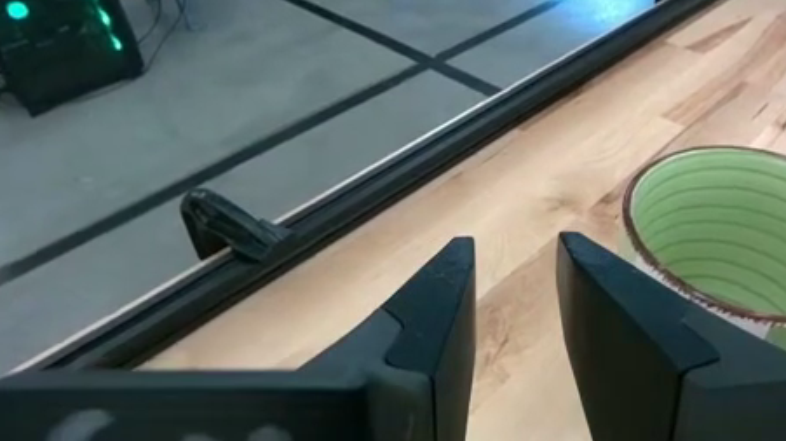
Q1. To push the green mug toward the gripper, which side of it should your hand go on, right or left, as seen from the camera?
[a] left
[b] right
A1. b

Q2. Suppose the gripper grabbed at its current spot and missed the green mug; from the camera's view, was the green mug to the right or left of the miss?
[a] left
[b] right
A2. b

